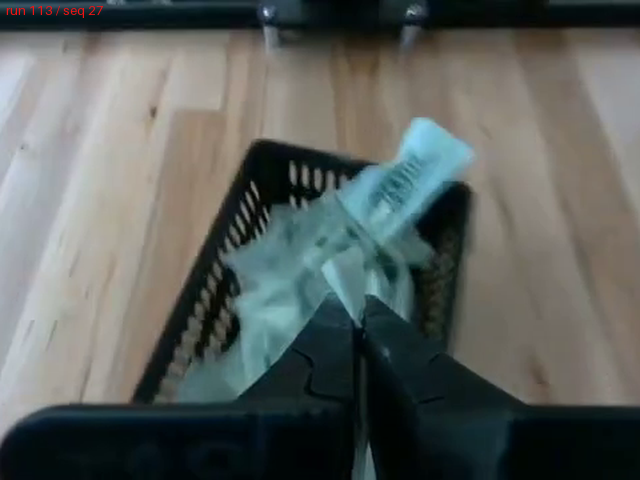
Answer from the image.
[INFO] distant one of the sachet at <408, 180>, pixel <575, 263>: Pixel <575, 263>
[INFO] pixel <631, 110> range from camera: 30 centimeters
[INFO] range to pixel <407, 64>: 33 centimeters
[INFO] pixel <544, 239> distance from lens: 25 centimeters
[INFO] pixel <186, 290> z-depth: 18 centimeters
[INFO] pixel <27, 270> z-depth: 25 centimeters
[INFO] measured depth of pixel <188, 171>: 28 centimeters
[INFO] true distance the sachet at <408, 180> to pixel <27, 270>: 22 centimeters
